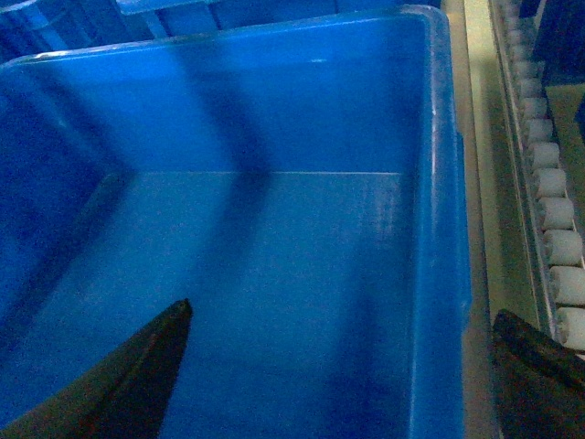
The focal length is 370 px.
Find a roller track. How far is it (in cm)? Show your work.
Location: (554, 210)
Edges: (515, 180), (565, 172)
Size in pixels = sqrt((565 - 515)**2 + (180 - 172)**2) = 51 px
True size ~ 5.1 cm
Distance from the camera = focal length * true size / size in pixels = 370 * 5.1 / 51 = 37.0 cm
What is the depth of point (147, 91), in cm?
35.0
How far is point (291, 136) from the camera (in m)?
0.36
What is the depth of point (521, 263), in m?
0.31
